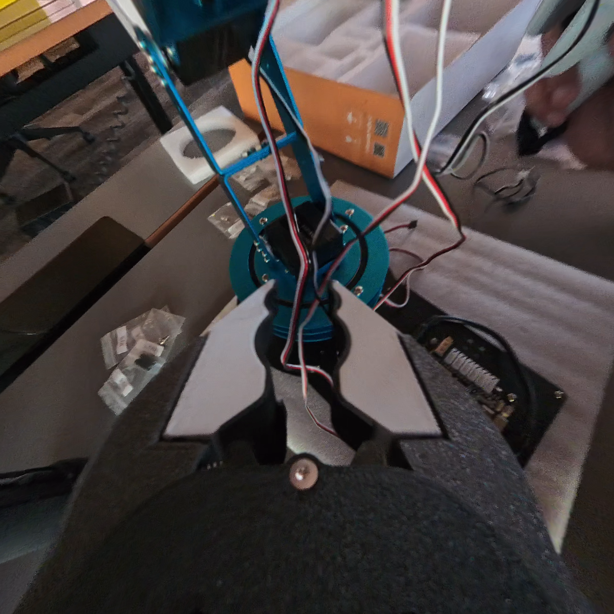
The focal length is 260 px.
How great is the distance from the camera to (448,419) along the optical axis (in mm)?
66

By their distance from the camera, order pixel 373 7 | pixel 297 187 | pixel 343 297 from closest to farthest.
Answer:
pixel 343 297 → pixel 297 187 → pixel 373 7

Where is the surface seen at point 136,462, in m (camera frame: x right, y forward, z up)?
(-0.038, 0.057, -0.034)

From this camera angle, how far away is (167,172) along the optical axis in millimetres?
393

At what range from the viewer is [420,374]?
0.258 feet

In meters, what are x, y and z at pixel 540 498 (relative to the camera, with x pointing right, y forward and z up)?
(0.161, 0.177, -0.132)

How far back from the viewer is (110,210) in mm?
372

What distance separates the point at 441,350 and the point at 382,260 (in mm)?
81

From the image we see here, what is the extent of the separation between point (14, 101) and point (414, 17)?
100.6cm

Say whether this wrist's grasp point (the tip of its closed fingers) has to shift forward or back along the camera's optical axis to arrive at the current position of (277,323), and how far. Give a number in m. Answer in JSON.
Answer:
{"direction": "forward", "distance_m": 0.022}

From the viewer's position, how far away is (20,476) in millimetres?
177

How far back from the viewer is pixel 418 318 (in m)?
0.234

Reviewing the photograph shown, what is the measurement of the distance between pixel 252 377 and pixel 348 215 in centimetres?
16.6

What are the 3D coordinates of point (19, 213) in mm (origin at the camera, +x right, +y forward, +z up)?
(-1353, 1212, 442)

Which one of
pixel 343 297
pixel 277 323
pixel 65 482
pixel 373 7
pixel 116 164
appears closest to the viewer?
pixel 343 297

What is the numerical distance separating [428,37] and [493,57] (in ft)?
0.297

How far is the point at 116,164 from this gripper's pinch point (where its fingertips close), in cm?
211.1

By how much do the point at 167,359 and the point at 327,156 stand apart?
33.0 centimetres

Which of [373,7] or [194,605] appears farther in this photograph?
[373,7]

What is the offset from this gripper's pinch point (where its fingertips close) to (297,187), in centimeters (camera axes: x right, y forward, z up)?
(-1.2, 18.8, 14.3)

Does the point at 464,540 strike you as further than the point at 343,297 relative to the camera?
No

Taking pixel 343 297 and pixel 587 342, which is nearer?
pixel 343 297

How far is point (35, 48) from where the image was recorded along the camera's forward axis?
64.9 cm

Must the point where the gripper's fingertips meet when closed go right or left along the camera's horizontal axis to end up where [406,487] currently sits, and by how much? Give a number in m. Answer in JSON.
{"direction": "right", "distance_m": 0.019}

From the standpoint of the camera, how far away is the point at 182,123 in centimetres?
43.4

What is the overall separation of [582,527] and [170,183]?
0.549 meters

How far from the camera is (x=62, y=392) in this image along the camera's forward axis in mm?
261
